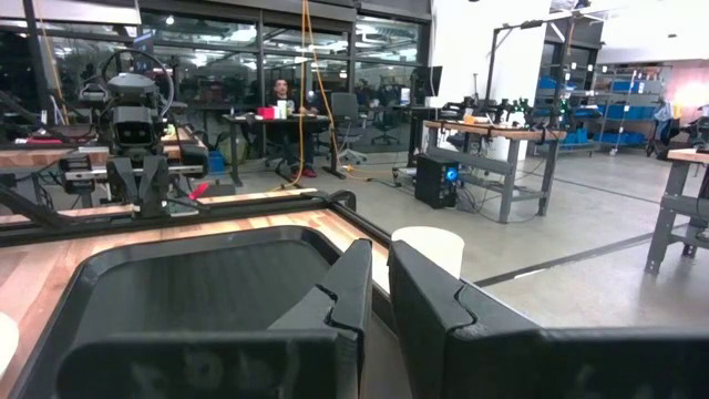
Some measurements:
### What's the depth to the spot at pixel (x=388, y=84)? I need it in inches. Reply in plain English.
In this image, the depth of the spot at pixel (x=388, y=84) is roughly 213.5 in.

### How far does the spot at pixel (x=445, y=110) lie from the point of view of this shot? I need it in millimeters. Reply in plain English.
In camera coordinates, the spot at pixel (x=445, y=110) has a depth of 3999 mm.

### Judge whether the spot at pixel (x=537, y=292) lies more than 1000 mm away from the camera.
yes

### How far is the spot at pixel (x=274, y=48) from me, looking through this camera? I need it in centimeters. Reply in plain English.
The spot at pixel (x=274, y=48) has a depth from the camera of 451.2 cm.

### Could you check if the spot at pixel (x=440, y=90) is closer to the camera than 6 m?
yes

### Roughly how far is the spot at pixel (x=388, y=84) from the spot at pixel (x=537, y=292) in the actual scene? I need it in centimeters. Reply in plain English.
Going straight from the spot at pixel (x=388, y=84) to the spot at pixel (x=537, y=292) covers 393.5 cm.

